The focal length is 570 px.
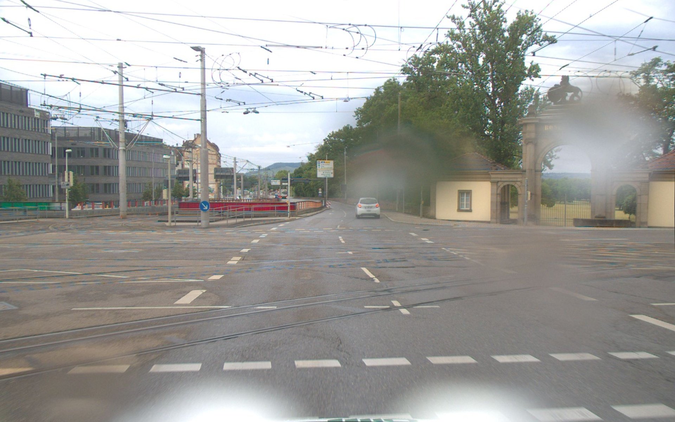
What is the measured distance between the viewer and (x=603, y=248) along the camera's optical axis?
1957 centimetres

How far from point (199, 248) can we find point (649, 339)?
48.4 feet

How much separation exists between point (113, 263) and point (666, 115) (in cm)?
5571

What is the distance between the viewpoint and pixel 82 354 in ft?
19.2

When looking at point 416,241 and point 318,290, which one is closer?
point 318,290

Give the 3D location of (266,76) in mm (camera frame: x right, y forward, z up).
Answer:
(-2604, 19390, 4279)

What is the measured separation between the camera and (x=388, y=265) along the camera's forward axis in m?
14.7

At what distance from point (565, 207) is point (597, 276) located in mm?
34105

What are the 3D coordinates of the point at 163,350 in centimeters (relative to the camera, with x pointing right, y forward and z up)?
(-191, 604, -145)

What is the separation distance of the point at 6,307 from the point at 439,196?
43538 mm

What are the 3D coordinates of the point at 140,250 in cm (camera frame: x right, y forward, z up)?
(-631, 1770, -127)

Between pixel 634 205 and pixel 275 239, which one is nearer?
pixel 275 239

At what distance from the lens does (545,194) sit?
143 feet

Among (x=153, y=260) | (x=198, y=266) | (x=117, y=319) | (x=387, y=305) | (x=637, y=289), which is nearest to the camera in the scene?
(x=117, y=319)

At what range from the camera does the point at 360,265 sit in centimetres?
1459

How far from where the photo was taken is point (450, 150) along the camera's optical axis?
181ft

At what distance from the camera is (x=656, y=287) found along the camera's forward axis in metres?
11.0

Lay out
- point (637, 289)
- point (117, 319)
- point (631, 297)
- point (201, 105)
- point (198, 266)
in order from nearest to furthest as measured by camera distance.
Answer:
point (117, 319) < point (631, 297) < point (637, 289) < point (198, 266) < point (201, 105)

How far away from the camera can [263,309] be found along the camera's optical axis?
27.5ft

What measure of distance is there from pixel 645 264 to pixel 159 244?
1529 cm

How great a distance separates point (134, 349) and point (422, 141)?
50542mm

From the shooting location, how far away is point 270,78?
19633mm

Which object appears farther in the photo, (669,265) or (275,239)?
(275,239)
